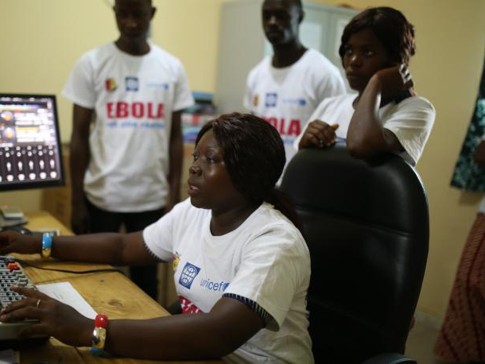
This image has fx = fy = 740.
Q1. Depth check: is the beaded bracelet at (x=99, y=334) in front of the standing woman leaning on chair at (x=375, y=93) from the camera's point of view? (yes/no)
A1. Yes.

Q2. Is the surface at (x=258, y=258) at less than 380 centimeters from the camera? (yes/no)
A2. Yes.

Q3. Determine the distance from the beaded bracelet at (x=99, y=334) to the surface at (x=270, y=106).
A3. 1498 millimeters.

